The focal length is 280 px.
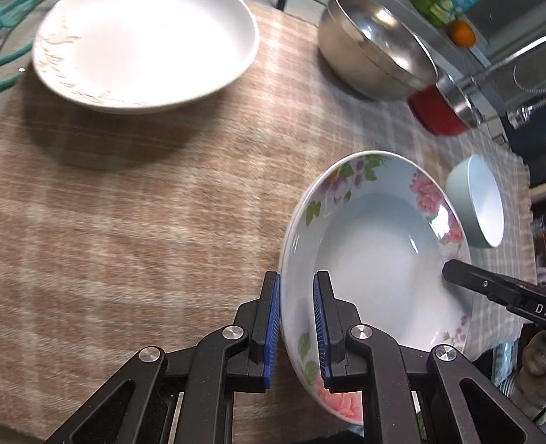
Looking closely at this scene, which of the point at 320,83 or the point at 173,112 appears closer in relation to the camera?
the point at 173,112

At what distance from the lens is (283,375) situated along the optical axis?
0.164 m

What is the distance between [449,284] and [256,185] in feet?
0.578

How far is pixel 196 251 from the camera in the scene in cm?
16.2

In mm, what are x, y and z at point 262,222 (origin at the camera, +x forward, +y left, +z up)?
(184, 7, 0)

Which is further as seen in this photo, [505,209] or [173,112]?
[505,209]

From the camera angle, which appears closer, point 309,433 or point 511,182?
point 309,433

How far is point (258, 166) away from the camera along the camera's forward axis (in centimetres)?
19.2

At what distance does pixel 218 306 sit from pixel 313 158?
134mm

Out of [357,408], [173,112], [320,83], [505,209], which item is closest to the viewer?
[357,408]

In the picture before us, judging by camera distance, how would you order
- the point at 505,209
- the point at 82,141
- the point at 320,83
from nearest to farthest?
the point at 82,141, the point at 320,83, the point at 505,209

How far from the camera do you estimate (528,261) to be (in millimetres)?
444

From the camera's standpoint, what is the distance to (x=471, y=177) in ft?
0.884

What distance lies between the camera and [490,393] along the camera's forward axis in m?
0.044

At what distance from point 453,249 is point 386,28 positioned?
26.6 centimetres

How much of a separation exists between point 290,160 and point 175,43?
0.143 meters

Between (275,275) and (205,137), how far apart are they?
0.112 m

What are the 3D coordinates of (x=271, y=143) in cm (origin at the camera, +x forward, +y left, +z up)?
(19.8, 0.2, 5.8)

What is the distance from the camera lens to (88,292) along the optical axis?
0.421ft

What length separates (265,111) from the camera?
203 millimetres

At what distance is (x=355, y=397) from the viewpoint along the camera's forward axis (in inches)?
4.86

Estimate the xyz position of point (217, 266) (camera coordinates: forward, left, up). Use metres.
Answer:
(0.165, 0.035, -0.027)

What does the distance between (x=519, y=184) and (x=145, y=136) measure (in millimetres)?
778
